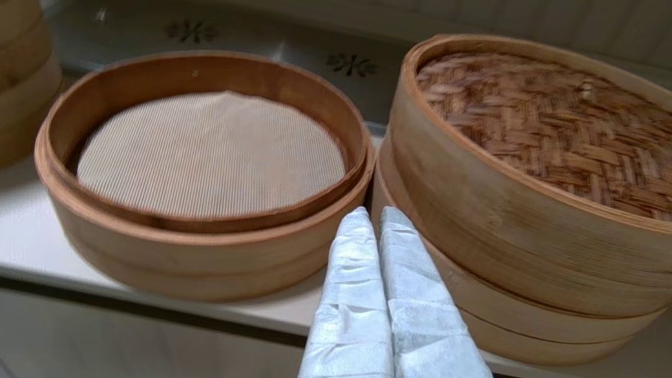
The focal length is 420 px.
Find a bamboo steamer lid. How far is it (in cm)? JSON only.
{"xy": [201, 256], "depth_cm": 27.0}
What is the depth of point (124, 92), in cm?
40.2
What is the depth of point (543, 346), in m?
0.30
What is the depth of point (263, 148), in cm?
39.1
